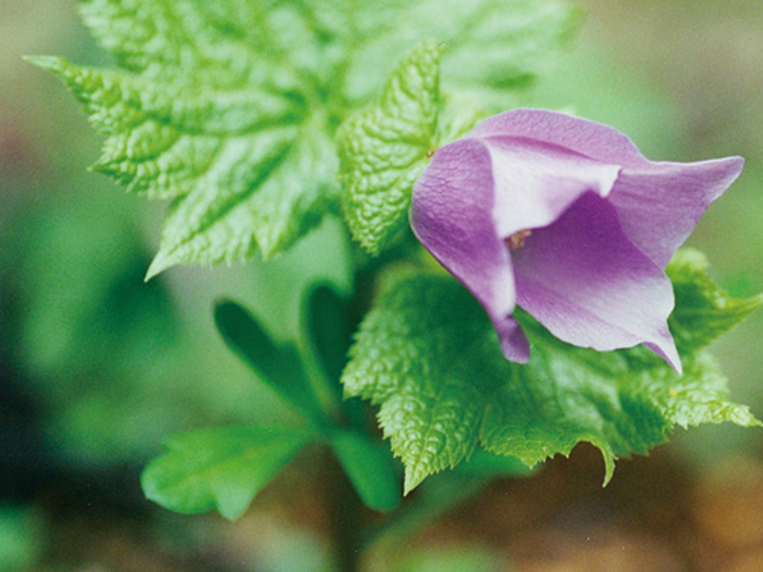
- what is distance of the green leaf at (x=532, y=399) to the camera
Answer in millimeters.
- Looks like 245 mm.
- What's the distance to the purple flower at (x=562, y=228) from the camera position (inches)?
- About 9.3 in.
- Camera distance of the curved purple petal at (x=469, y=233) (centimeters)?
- 22.6 cm, roughly.
